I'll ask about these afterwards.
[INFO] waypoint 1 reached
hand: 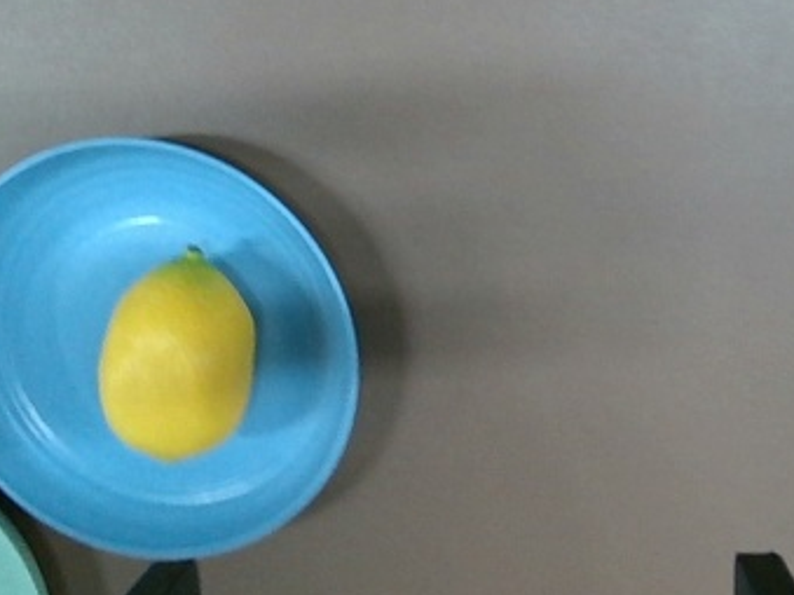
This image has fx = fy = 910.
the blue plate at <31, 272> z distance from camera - 413 mm
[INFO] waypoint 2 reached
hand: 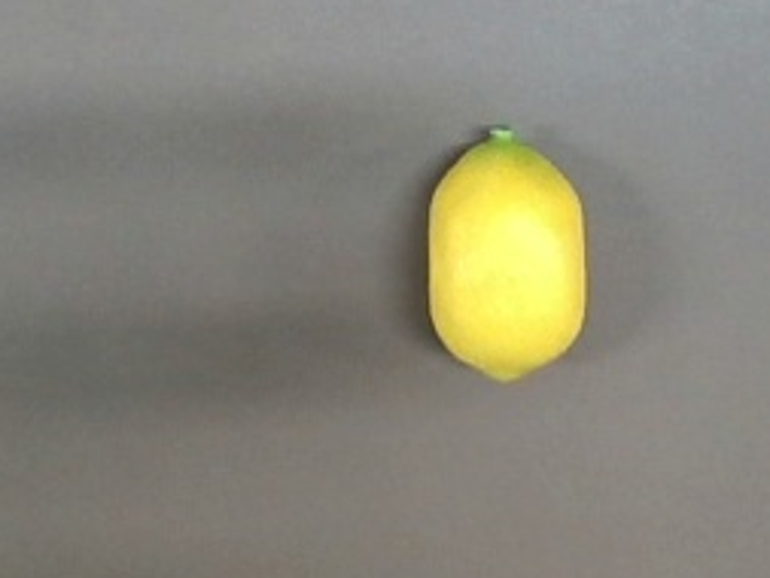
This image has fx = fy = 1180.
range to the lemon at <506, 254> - 405 mm
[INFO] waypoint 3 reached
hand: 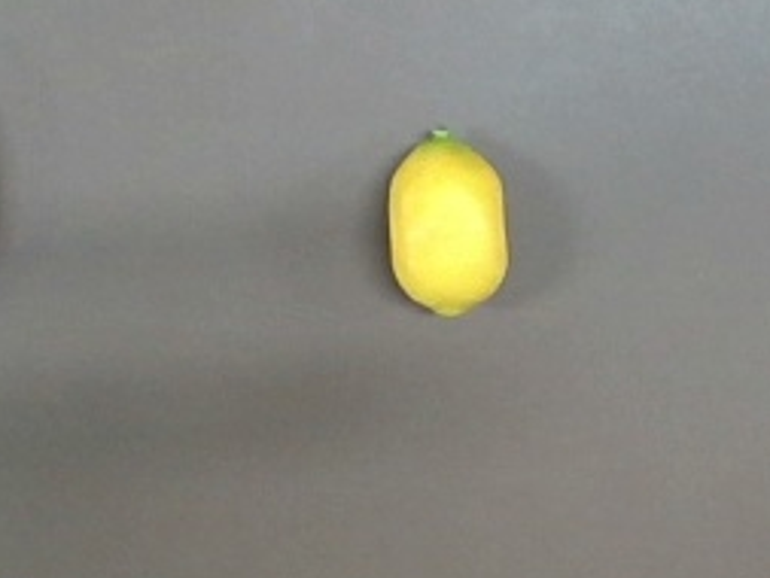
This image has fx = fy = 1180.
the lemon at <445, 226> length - 91 mm
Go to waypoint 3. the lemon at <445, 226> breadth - 59 mm
